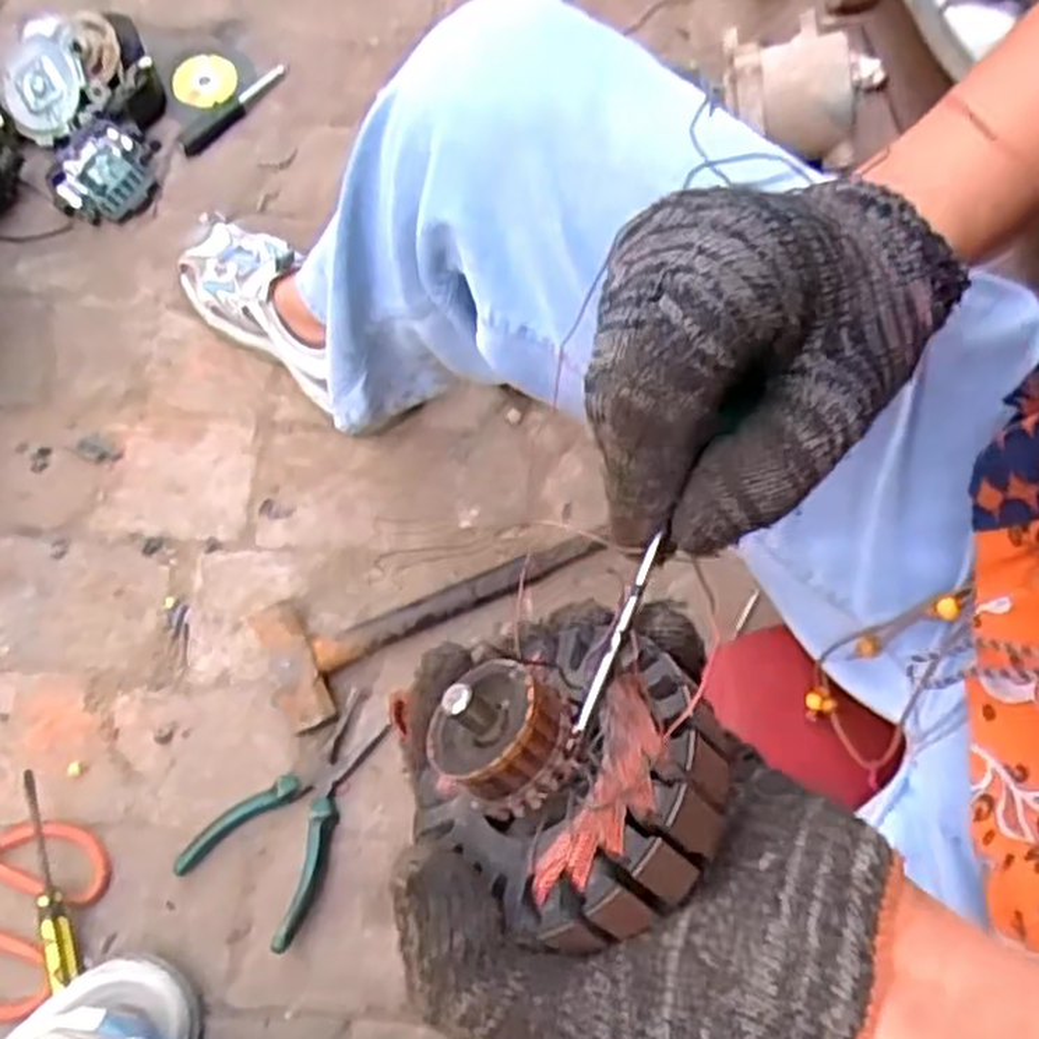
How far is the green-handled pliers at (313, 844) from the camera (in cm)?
72.4
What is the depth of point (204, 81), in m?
1.02
